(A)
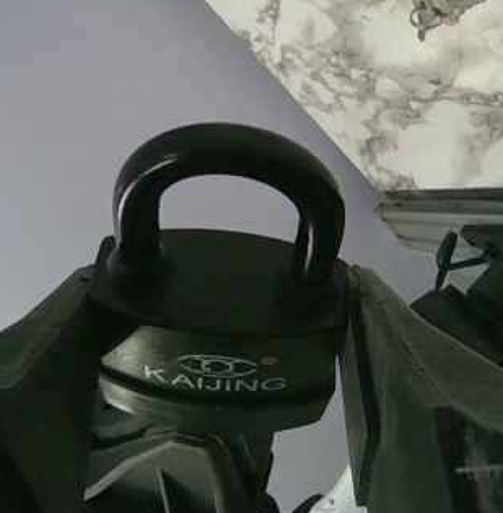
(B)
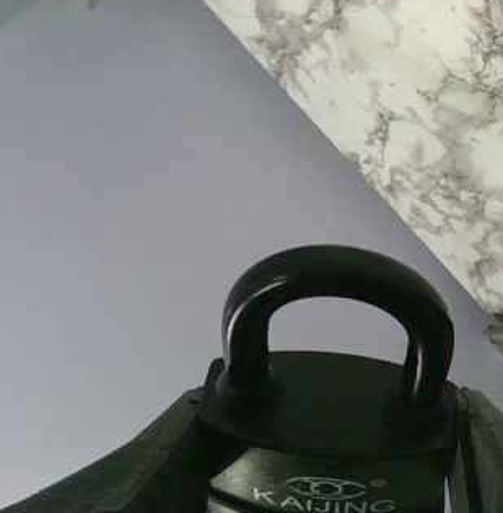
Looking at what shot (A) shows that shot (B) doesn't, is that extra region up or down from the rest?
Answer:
Down
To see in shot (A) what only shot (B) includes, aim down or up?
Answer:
Up
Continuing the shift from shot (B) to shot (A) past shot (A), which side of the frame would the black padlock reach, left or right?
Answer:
Left
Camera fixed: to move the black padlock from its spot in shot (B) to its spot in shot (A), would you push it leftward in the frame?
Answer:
Yes
